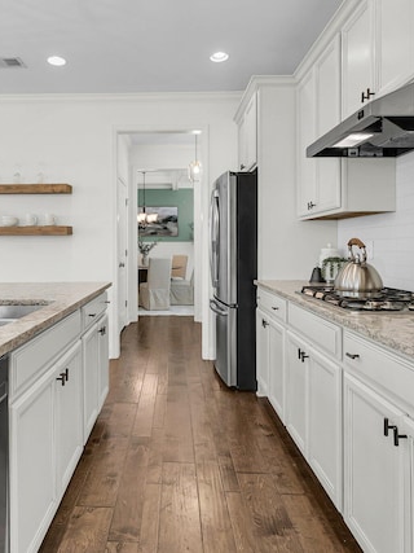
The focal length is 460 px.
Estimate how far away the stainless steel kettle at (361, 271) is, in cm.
215.6
